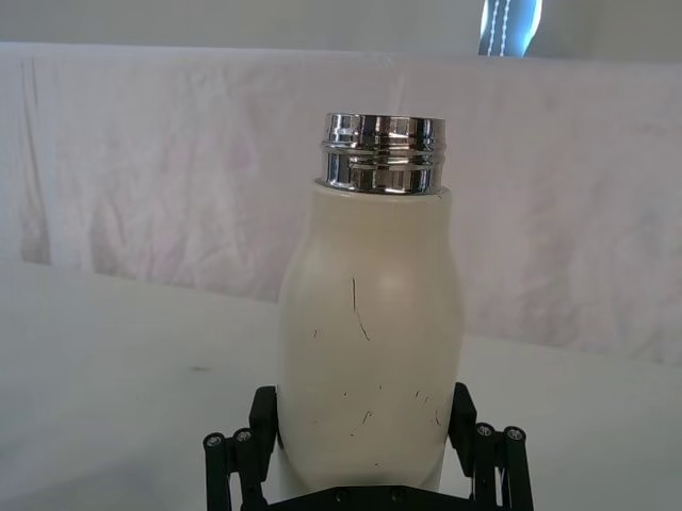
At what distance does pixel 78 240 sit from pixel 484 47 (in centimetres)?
71.3

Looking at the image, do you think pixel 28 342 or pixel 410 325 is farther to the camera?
pixel 28 342

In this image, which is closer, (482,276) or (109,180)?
(482,276)

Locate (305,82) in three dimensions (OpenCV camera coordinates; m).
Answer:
(-0.048, -0.221, 0.514)

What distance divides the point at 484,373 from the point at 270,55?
448 millimetres

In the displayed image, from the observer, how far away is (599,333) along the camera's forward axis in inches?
20.38

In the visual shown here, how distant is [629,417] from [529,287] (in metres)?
0.194

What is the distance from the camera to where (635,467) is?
0.302 m

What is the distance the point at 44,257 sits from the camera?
0.690m

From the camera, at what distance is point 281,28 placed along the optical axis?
0.762 meters

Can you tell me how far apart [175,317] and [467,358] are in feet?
1.076

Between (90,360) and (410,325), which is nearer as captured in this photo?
(410,325)

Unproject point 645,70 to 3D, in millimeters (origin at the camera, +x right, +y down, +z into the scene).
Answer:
(315, -201, 436)

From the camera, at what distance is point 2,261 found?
0.618m

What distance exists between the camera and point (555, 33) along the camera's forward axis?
0.655 metres

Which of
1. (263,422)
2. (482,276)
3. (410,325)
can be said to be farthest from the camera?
(482,276)

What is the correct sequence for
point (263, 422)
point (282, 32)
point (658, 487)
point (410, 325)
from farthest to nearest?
point (282, 32), point (658, 487), point (263, 422), point (410, 325)

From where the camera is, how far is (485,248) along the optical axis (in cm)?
52.1

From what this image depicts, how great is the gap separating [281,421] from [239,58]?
1.653 ft

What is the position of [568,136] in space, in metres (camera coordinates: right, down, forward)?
(0.251, -0.141, 0.466)

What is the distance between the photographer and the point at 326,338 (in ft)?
0.429

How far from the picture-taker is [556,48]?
664mm

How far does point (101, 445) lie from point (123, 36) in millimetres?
865
